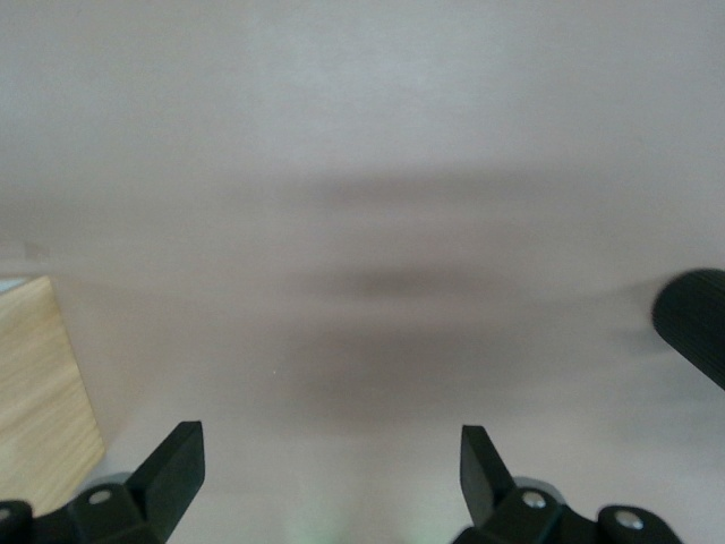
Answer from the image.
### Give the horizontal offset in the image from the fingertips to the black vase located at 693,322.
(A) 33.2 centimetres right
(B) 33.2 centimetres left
(A) 33.2 centimetres right

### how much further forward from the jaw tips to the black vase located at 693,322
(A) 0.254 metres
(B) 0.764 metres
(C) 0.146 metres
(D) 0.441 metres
(A) 0.254 metres

